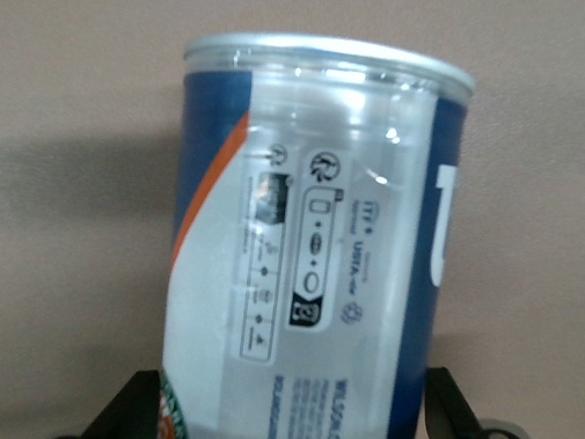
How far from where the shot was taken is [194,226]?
0.103 metres

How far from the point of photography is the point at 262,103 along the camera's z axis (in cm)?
9.3

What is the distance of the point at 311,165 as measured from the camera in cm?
9.4

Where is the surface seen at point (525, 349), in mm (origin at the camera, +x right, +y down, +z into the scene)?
(89, 50, 165)

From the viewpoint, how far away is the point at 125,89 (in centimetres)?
15.3

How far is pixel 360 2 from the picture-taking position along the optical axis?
5.81 inches

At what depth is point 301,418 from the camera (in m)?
0.103

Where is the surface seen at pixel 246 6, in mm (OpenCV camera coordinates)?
(-15, -71, 148)

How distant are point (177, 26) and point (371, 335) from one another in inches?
4.58

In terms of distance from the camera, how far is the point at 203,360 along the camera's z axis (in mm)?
105

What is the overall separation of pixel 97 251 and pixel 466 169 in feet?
0.436

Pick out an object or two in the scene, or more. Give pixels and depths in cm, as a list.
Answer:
- can (322, 271): 9.8 cm

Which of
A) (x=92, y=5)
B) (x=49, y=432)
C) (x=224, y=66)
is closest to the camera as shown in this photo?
(x=224, y=66)

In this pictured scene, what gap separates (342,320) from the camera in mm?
100

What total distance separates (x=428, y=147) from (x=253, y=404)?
0.071 meters

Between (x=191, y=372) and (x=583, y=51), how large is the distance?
0.163m

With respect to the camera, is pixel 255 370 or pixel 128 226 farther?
pixel 128 226

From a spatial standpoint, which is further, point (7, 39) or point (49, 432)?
point (49, 432)
